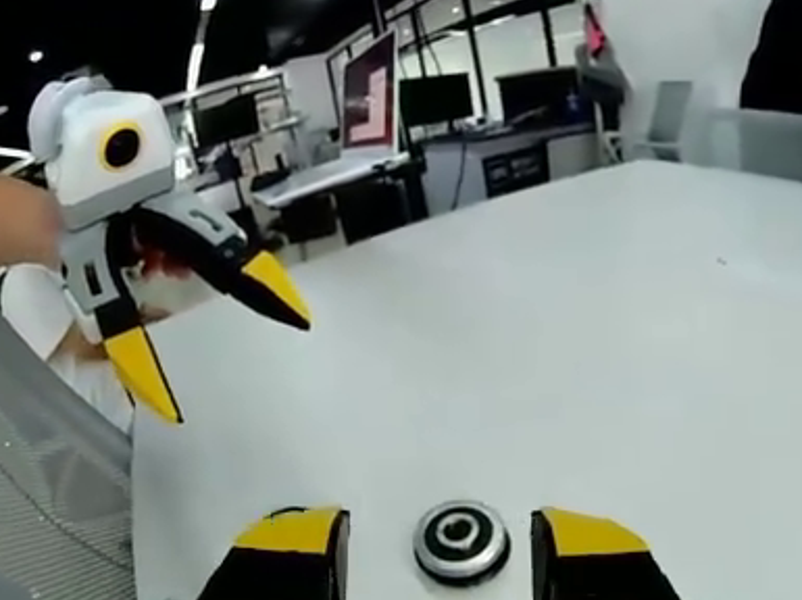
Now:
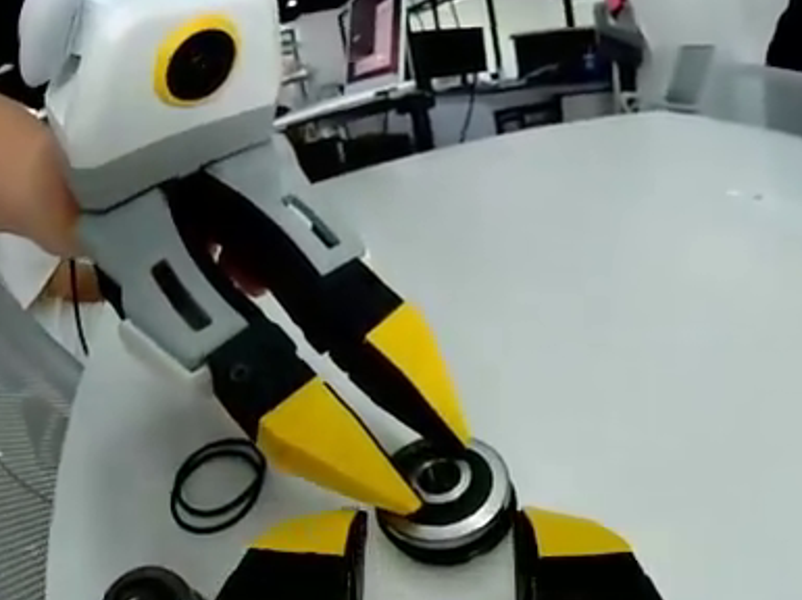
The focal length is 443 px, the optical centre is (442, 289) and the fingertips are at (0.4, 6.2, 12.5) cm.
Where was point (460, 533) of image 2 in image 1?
[474, 565]
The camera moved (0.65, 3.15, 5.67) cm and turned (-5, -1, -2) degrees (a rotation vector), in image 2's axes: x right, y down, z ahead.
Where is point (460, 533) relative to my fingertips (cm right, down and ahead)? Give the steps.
In image 1: (474, 565)
Lens distortion: too large to triangulate
Depth by eye ≈ 10.7 cm
Right of the camera ≈ 0.5 cm
Down from the camera ≈ 6.6 cm
Offset = (right, down, depth) - fingertips = (0.5, 6.6, 10.7) - (0.4, 6.2, 12.5) = (0.1, 0.4, -1.8) cm
Between the fingers? yes
